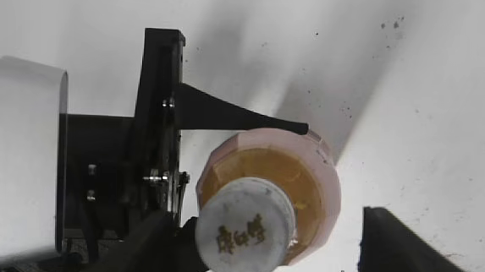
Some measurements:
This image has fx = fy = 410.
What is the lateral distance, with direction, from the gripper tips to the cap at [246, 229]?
About 0.6 centimeters to the left, I think.
